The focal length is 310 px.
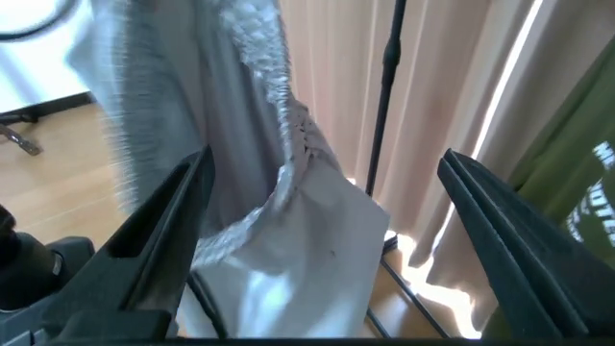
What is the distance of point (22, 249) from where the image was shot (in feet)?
1.29

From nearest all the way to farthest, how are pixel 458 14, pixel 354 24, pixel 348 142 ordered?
pixel 458 14 < pixel 354 24 < pixel 348 142

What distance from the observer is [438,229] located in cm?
97.1

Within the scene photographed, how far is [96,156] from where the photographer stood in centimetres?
170.8

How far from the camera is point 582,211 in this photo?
40.3 cm

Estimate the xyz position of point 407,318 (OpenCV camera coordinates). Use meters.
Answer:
(0.330, 0.470, 1.004)

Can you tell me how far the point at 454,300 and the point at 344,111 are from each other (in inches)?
28.81

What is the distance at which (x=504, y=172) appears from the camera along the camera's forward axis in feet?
2.25

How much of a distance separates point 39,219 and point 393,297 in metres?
1.59

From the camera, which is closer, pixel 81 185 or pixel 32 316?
pixel 32 316

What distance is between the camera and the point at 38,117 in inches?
78.11

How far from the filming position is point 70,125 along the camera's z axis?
6.338 feet

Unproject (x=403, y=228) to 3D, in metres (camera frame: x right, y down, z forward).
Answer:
(0.350, 0.198, 1.125)

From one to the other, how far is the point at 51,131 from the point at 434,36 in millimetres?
2229

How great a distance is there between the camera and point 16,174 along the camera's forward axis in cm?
165.9

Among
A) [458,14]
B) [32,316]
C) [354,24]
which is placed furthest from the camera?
[354,24]

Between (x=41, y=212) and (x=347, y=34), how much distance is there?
1.59 m

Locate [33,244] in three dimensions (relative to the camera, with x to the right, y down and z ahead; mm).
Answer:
(-364, 95, 410)

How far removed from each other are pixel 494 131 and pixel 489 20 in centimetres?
21.9

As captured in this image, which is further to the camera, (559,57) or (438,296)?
(438,296)

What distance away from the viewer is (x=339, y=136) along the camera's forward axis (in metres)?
1.21

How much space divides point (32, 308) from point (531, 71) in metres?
0.86

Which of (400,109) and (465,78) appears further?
(400,109)
